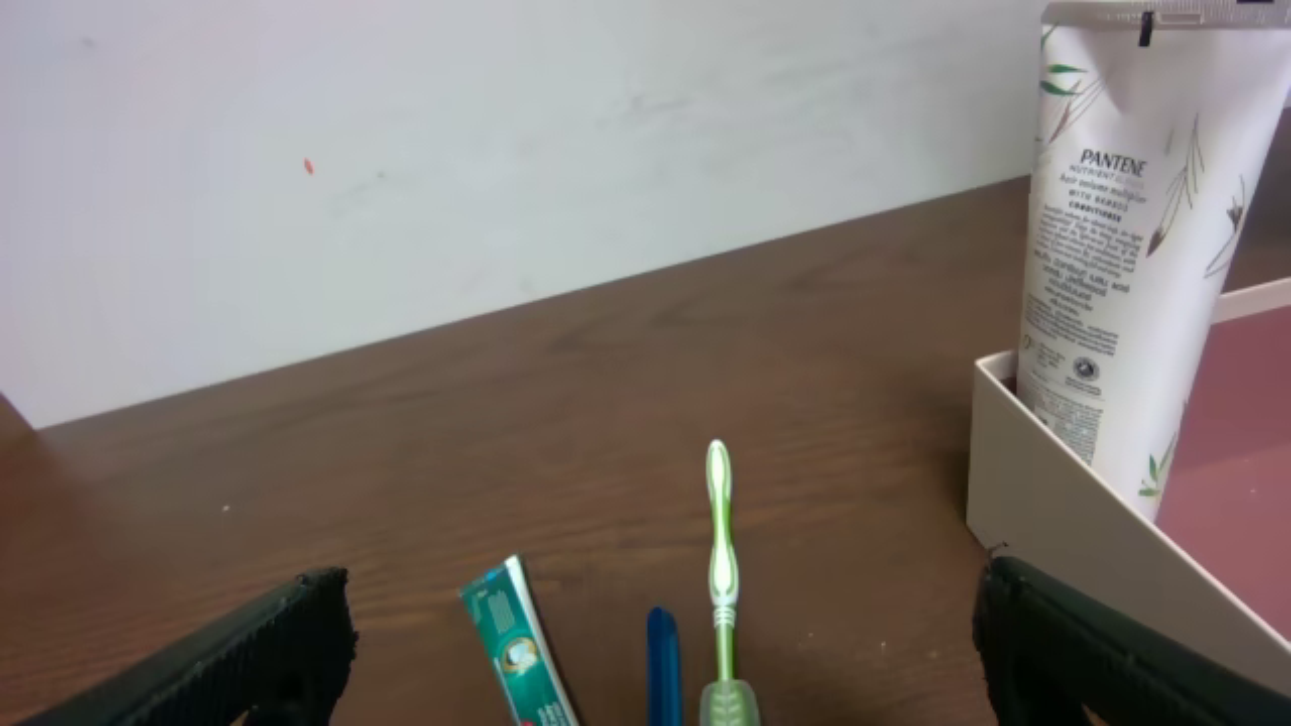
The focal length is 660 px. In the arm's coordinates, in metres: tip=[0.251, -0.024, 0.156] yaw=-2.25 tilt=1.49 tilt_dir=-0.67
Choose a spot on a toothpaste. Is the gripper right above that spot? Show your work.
Toothpaste: at (515, 656)
Going straight down, the gripper lands: below the image
Offset right in the image ≈ -0.087 m
Offset up in the image ≈ 0.110 m
Image right, in the arm's axes = (cos(yaw), sin(yaw)) = (cos(-2.25), sin(-2.25)) = (-0.628, -0.778)
Image up, in the arm's axes = (-sin(yaw), cos(yaw)) = (0.778, -0.628)
Move = offset right · image right + offset up · image up = -0.087 · (-0.628, -0.778) + 0.110 · (0.778, -0.628) = (0.140, -0.001) m
Goal = tip + move = (0.251, -0.024) + (0.140, -0.001) = (0.391, -0.025) m
Distance to move = √(0.140² + (-0.001)²) = 0.140 m
Lined up (within 0.02 m)? 0.140 ≥ 0.02, so no
